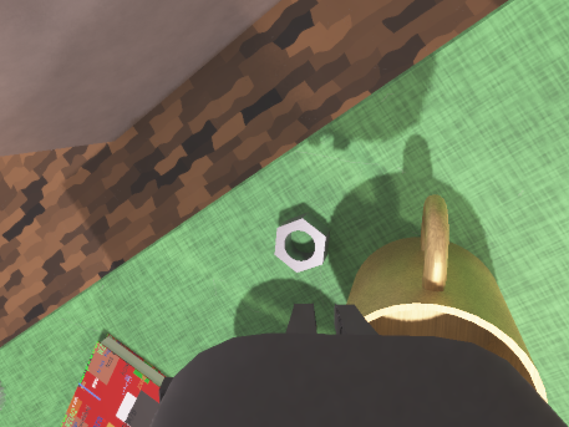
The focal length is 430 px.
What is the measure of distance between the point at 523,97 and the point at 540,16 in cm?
4.2

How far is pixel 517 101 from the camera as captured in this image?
240 millimetres

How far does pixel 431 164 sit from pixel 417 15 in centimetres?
79.0

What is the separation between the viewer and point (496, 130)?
0.247m

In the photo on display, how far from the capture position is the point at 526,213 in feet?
0.832

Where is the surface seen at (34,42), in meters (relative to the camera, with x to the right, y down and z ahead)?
(-0.359, -0.245, 0.596)

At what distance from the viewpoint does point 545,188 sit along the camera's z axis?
0.247 m

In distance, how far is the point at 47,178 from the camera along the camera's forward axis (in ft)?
4.266

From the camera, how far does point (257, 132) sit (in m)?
1.079

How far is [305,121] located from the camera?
3.406ft

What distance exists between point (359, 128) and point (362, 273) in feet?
0.290

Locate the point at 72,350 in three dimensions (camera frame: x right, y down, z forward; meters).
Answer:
(-0.186, 0.120, 0.382)

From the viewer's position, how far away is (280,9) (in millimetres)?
989
